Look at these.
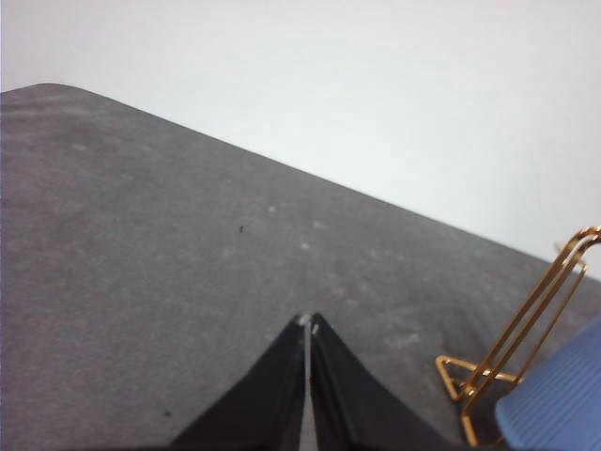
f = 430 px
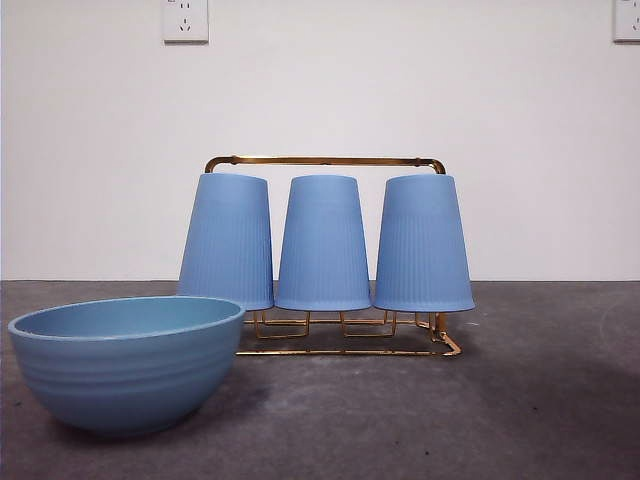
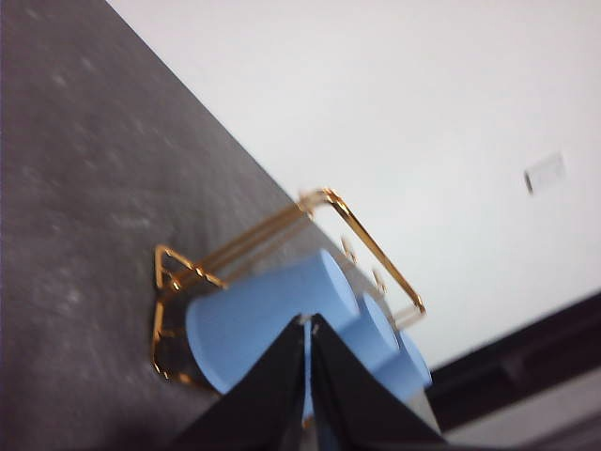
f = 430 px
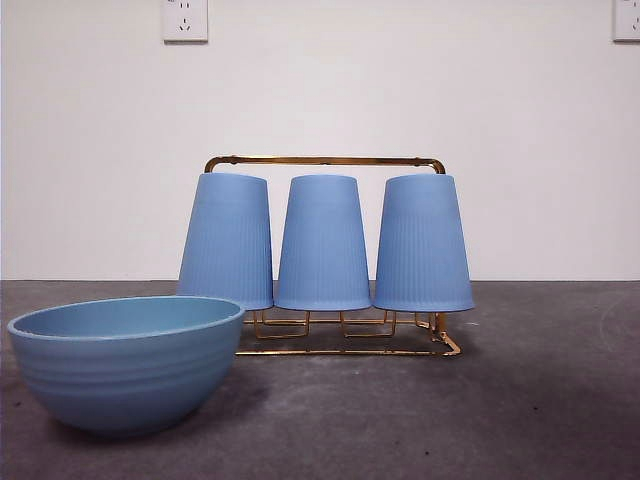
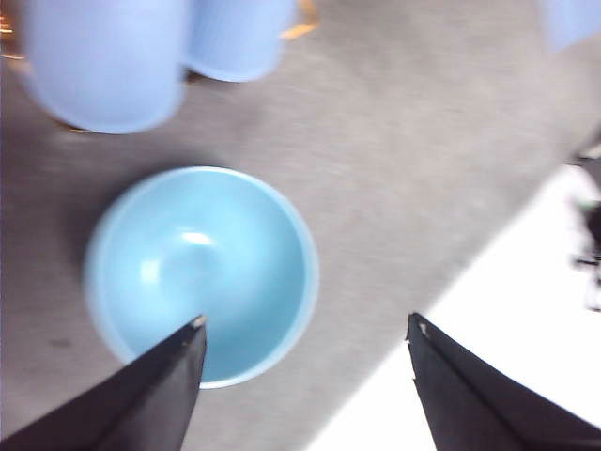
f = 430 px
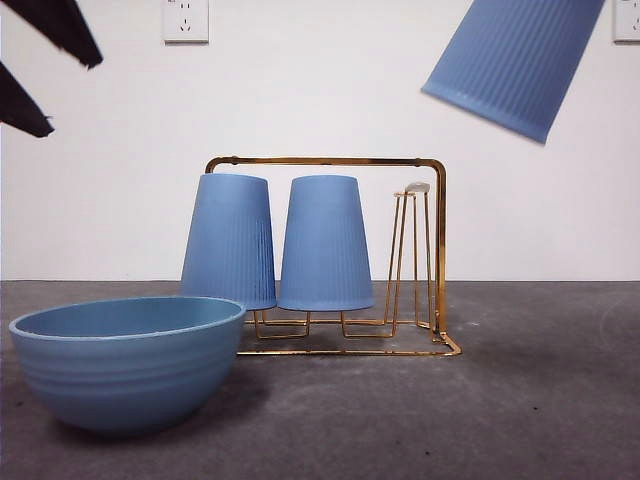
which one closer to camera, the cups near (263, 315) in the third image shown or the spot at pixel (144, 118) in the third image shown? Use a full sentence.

Checking the cups near (263, 315) in the third image shown against the spot at pixel (144, 118) in the third image shown, the one with less depth is the cups near (263, 315) in the third image shown.

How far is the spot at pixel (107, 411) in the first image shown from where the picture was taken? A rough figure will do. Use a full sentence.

The spot at pixel (107, 411) in the first image shown has a depth from the camera of 245 mm.

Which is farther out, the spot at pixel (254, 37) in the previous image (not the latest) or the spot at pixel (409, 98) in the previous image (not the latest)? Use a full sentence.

Between the spot at pixel (254, 37) in the previous image (not the latest) and the spot at pixel (409, 98) in the previous image (not the latest), the one lying at greater depth is the spot at pixel (409, 98) in the previous image (not the latest).

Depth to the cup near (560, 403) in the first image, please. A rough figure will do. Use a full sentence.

The camera depth at the cup near (560, 403) in the first image is 262 mm.

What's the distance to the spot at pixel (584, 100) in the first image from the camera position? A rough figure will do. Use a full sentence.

The depth of the spot at pixel (584, 100) in the first image is 702 mm.

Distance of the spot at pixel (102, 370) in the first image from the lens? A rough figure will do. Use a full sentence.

The distance from the camera to the spot at pixel (102, 370) in the first image is 267 mm.

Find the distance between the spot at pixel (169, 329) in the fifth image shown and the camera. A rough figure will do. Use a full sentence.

The camera sees the spot at pixel (169, 329) in the fifth image shown at a depth of 261 mm.

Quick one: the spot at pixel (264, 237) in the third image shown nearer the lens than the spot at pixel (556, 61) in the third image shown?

Yes

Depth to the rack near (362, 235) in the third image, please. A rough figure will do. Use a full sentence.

The rack near (362, 235) in the third image is at a depth of 372 mm.

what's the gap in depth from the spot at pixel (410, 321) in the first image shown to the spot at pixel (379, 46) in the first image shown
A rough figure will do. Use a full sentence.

From the viewpoint, the spot at pixel (379, 46) in the first image shown is farther than the spot at pixel (410, 321) in the first image shown by approximately 223 mm.

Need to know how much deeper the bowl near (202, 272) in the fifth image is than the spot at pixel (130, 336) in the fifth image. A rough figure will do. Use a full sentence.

Subtracting the depth of the spot at pixel (130, 336) in the fifth image from that of the bowl near (202, 272) in the fifth image gives 55 mm.

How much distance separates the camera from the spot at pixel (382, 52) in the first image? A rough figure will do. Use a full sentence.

The estimated depth of the spot at pixel (382, 52) in the first image from the camera is 680 mm.

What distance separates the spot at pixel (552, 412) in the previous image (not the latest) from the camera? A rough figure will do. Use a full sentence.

The distance between the camera and the spot at pixel (552, 412) in the previous image (not the latest) comes out to 74 mm.

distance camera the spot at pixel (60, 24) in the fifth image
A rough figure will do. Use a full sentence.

From the lens, the spot at pixel (60, 24) in the fifth image is about 185 mm away.

